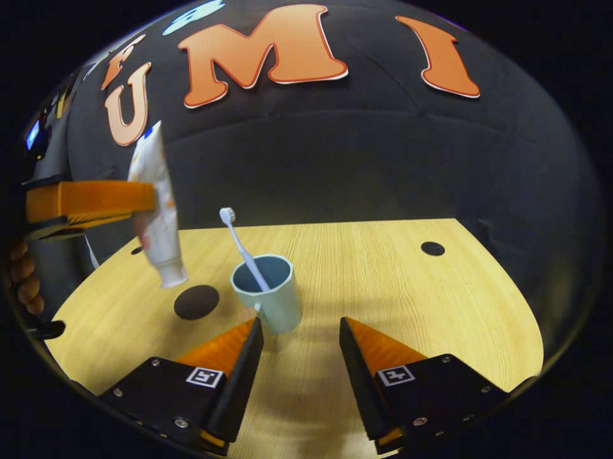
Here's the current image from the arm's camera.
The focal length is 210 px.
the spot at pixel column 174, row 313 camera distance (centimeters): 28.6
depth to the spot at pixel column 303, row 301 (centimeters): 30.5
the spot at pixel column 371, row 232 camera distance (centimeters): 47.1
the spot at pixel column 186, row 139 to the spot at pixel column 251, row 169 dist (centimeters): 20.0
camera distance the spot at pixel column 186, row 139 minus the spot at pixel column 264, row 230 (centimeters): -14.7
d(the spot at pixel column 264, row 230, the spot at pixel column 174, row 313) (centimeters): 33.3
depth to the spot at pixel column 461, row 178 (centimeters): 38.8
